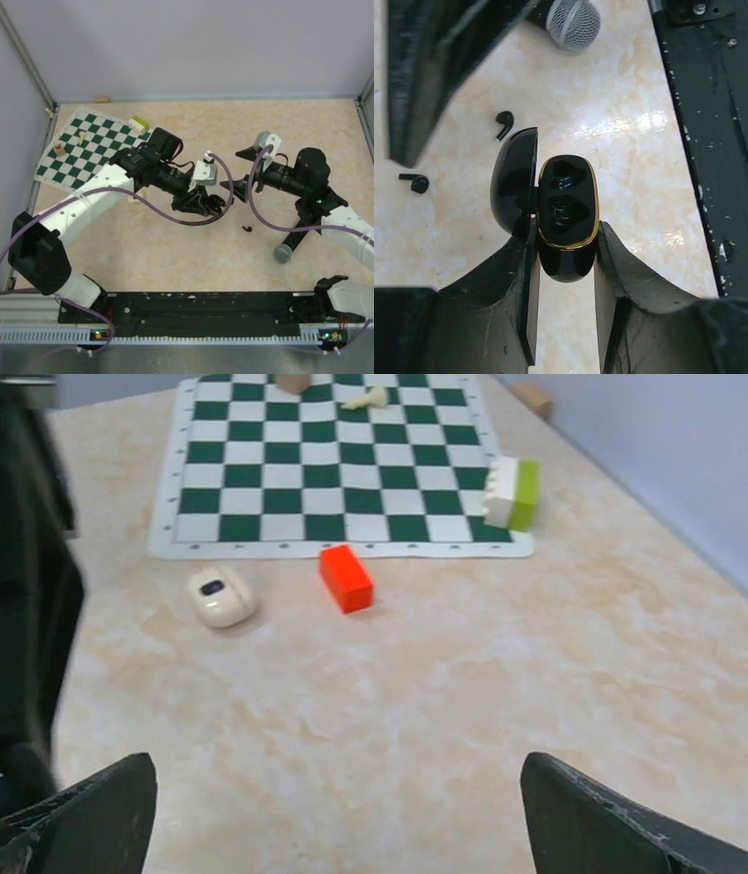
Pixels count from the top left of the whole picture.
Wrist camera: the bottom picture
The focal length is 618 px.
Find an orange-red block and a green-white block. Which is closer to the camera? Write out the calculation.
Orange-red block: pixel (347, 576), depth ≈ 47.7 cm
Green-white block: pixel (511, 493), depth ≈ 53.9 cm
Compare the depths: 47.7 < 53.9
Answer: orange-red block
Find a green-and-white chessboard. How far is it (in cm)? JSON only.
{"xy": [323, 465], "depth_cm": 59.7}
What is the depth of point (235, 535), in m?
0.53
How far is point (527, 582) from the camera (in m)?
0.52
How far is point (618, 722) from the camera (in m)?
0.44
